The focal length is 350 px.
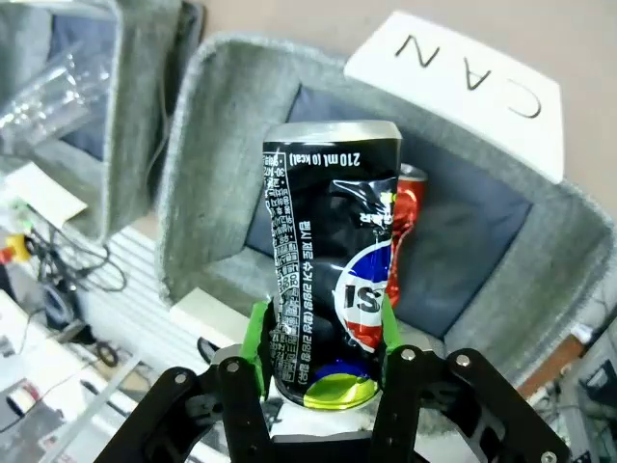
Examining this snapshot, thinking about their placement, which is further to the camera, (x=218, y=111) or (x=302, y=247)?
(x=218, y=111)

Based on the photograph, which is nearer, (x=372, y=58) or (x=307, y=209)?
(x=307, y=209)

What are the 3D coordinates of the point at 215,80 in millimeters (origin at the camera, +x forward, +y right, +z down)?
(206, -60, -101)

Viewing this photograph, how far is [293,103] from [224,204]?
0.106m

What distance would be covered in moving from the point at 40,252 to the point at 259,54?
2.662 feet

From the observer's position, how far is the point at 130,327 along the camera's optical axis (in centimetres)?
72.4

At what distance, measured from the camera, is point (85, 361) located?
2.456ft

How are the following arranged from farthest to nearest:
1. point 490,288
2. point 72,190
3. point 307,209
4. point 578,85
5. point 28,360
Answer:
point 28,360 → point 72,190 → point 490,288 → point 578,85 → point 307,209

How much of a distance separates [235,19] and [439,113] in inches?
8.03

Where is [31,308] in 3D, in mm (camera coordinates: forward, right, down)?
(761, -782, 199)

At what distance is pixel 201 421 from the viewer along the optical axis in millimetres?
101

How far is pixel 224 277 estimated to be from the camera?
32.8 cm

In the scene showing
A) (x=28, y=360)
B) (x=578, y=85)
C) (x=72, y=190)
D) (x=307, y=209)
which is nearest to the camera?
(x=307, y=209)

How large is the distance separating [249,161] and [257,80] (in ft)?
0.229

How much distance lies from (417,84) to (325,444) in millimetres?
160

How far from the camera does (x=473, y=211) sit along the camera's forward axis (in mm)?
262

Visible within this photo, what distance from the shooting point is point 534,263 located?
0.797 ft

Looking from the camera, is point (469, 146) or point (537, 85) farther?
point (469, 146)

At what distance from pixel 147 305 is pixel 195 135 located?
54.9 centimetres

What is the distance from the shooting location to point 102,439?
2.765 feet

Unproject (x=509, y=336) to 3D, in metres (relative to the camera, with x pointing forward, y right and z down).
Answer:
(0.244, 0.162, 0.079)

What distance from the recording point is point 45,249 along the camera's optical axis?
67.6 centimetres

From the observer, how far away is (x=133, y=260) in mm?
621
